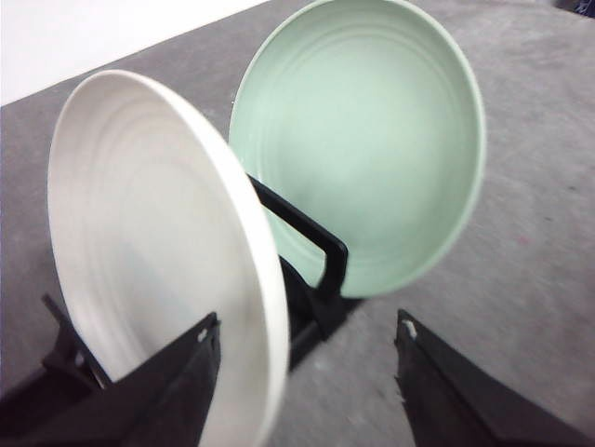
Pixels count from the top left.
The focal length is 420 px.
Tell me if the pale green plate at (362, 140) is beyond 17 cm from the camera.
yes
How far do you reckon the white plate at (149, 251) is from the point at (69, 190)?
~7.5 cm
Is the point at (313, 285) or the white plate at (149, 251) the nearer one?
the white plate at (149, 251)
